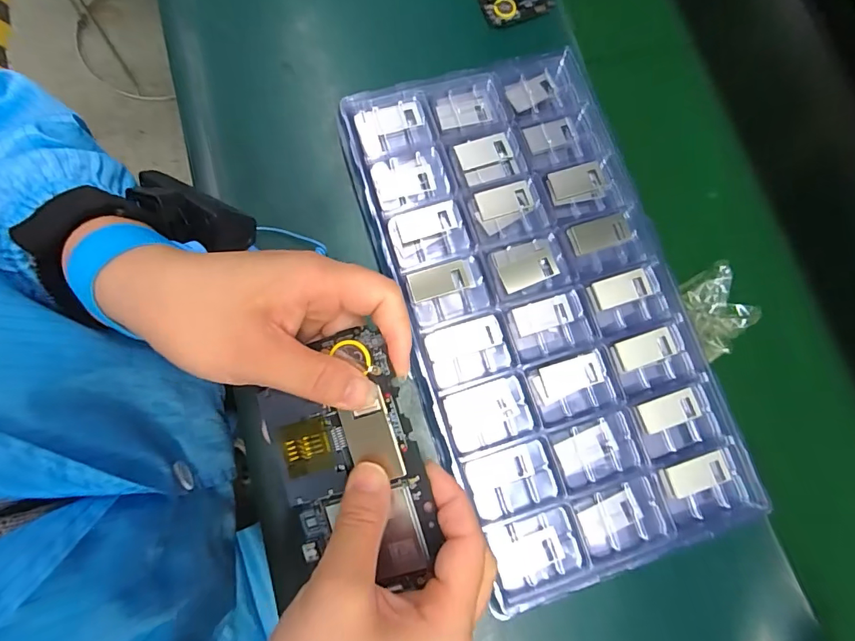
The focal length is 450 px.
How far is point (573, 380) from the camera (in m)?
0.329
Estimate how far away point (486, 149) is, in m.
0.358
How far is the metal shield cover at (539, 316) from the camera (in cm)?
34.1
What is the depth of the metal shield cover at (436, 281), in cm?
33.8
